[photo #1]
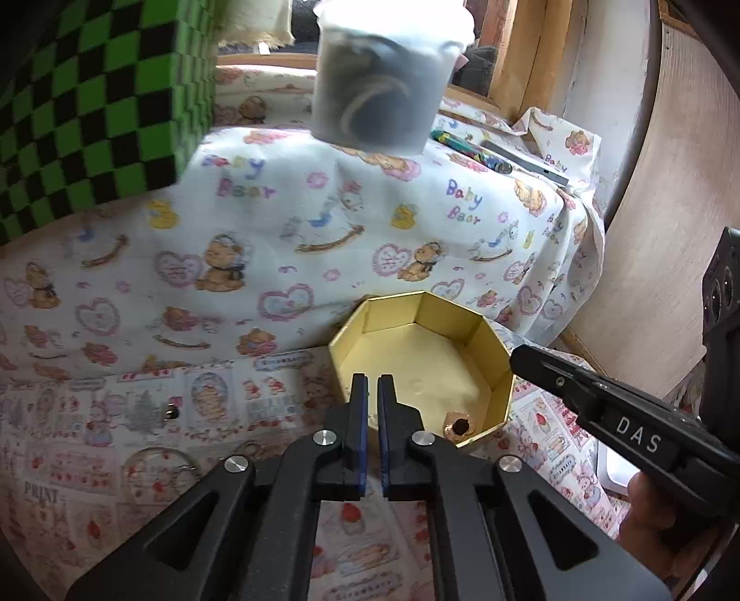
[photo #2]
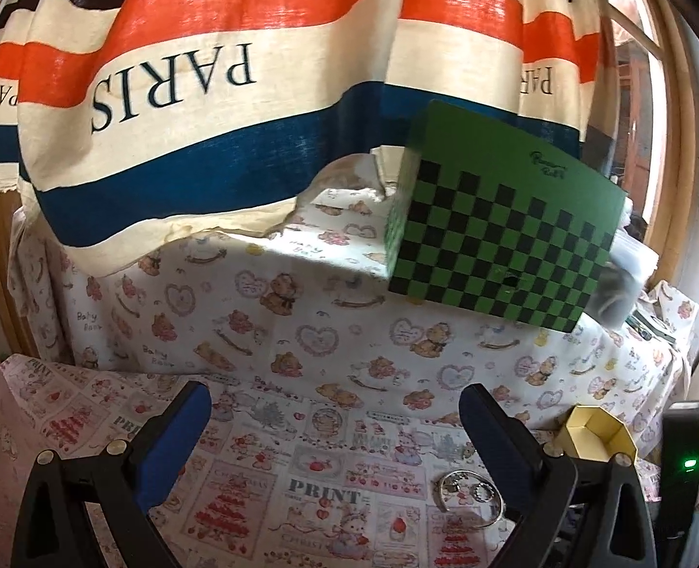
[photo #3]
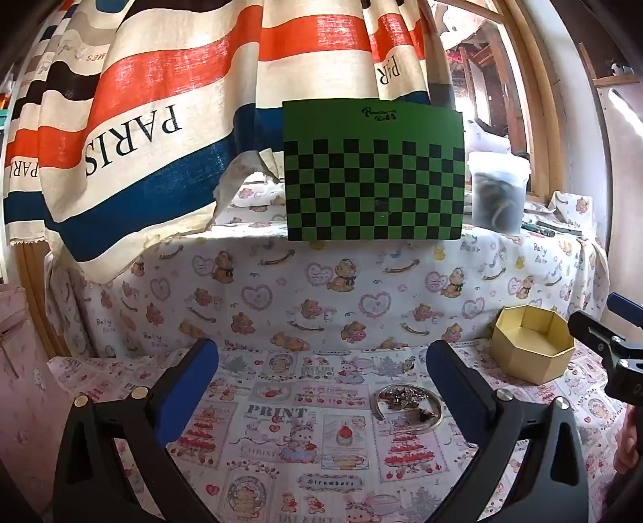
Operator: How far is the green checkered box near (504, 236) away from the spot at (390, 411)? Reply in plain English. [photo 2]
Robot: Roughly 20.0 cm in a straight line.
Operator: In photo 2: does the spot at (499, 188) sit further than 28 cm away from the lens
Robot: no
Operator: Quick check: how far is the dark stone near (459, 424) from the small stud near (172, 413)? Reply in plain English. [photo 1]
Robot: roughly 20.2 cm
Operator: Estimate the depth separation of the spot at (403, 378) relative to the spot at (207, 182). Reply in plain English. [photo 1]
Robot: The spot at (403, 378) sits 10.2 cm further back.
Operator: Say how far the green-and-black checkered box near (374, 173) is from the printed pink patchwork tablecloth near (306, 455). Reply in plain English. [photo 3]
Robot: My estimate is 24.2 cm.
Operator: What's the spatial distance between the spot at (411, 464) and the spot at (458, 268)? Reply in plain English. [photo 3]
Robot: Straight line: 21.3 cm.
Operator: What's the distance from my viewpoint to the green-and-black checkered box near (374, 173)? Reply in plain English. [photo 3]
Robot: Roughly 20.5 cm from the viewpoint.
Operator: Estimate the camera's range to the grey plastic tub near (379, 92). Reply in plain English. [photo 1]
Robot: That's 12.1 cm.
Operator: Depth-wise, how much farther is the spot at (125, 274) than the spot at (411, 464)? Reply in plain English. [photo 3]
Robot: 13.2 cm farther.
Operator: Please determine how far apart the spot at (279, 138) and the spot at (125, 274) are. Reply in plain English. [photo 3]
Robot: It comes to 28.4 cm.
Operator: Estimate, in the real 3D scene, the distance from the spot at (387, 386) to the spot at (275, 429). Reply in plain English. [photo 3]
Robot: Close to 11.9 cm.
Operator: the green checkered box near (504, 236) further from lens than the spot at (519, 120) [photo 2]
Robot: no
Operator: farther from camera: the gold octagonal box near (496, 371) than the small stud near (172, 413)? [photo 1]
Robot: yes
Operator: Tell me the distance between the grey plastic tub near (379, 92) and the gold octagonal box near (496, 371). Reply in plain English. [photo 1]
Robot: Close to 20.4 cm.
